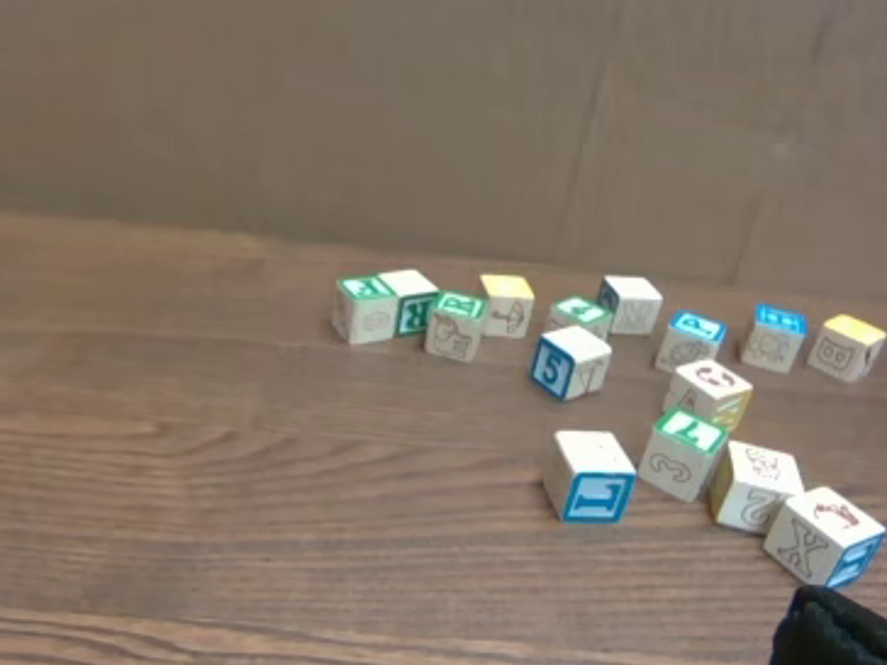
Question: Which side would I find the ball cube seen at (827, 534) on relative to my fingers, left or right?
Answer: I'd say right.

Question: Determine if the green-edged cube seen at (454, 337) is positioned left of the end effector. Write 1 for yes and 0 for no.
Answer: 0

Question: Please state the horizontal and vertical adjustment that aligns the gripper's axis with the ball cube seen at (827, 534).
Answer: To line the gripper up with the ball cube seen at (827, 534) in its own frame, it should move 20.3 centimetres right and 14.5 centimetres down.

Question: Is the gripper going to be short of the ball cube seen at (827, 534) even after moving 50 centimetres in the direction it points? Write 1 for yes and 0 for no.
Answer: 0

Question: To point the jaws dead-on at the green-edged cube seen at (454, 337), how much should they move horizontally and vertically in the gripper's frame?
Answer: Move the gripper 6.3 centimetres right and 13.1 centimetres down.

